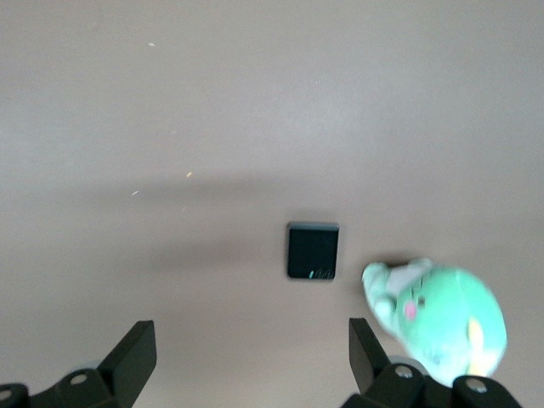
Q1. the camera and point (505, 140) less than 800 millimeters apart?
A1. yes

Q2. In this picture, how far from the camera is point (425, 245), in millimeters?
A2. 478 millimeters

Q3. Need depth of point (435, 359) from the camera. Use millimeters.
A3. 326 millimeters

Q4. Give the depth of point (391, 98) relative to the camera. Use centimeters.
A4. 44.3 centimeters

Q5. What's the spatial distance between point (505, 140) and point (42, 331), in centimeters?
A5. 74.0 centimeters

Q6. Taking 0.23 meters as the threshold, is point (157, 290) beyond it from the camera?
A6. yes

